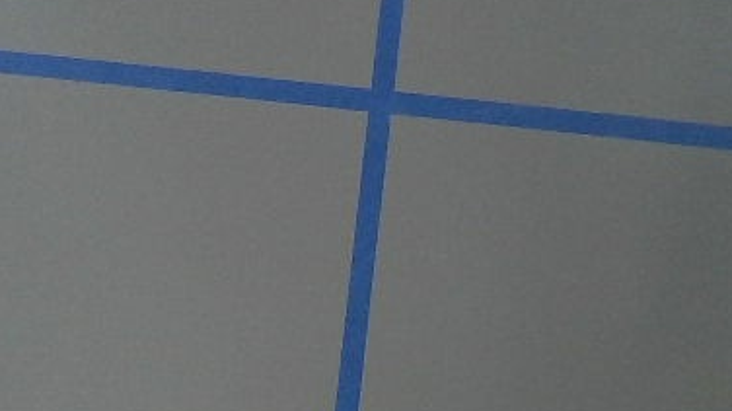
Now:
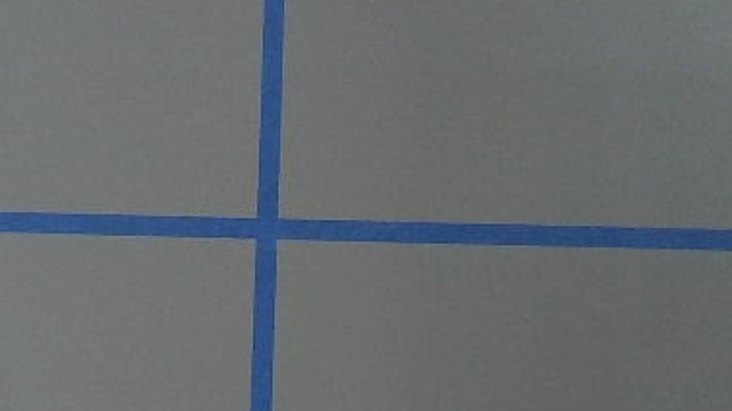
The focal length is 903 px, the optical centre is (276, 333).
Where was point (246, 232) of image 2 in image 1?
[358, 103]
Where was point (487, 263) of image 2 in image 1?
[617, 159]
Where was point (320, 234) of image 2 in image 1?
[437, 112]
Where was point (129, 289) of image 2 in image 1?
[226, 155]
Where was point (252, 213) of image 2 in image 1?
[366, 83]
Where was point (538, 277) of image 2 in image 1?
[671, 178]
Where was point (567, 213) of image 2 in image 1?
[710, 110]
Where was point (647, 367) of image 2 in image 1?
out of view
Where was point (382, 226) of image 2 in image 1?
[506, 109]
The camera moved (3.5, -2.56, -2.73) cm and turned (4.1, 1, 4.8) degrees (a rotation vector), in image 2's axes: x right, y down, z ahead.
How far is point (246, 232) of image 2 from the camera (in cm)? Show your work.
Match in image 1: (358, 103)
Lens distortion: small
Corrected for the turn = (358, 103) rotated by (-4.1, -1, -4.8) degrees = (324, 166)
Parallax in x = 324 - 246 = 78 px
Pixels from centre = 324 - 276 = 48 px
Depth = (focal length × move right - pixels from centre × move ahead) / parallax = (903 × 3.5 - 48 × (-2.73)) / 78 = (3160.5 - (-131.04)) / 78 = 3291.54 / 78 = 42.2 cm
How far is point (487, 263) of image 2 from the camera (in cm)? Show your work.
Match in image 1: (617, 159)
Lens distortion: small
Corrected for the turn = (617, 159) rotated by (-4.1, -1, -4.8) degrees = (582, 199)
Parallax in x = 582 - 487 = 95 px
Pixels from centre = 582 - 276 = 306 px
Depth = (focal length × move right - pixels from centre × move ahead) / parallax = (903 × 3.5 - 306 × (-2.73)) / 95 = (3160.5 - (-835.38)) / 95 = 3995.88 / 95 = 42.1 cm
